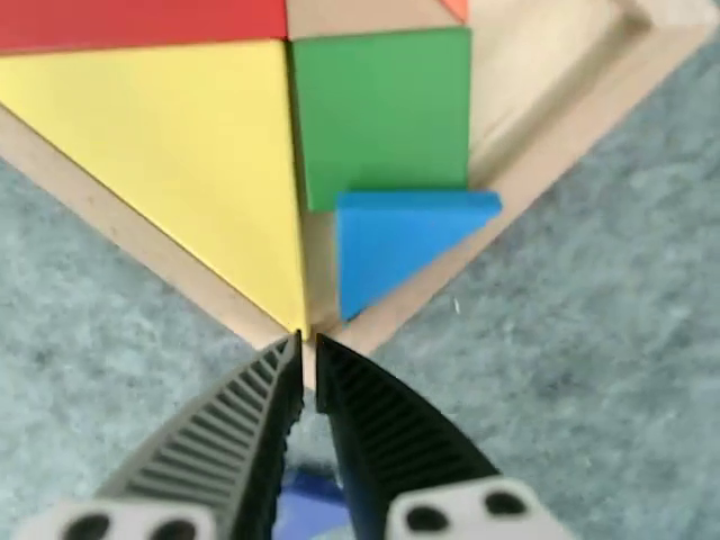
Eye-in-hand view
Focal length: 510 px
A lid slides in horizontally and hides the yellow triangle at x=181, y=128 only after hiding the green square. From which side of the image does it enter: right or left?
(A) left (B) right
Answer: B
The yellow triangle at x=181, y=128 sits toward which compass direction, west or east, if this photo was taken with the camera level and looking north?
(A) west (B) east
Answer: A
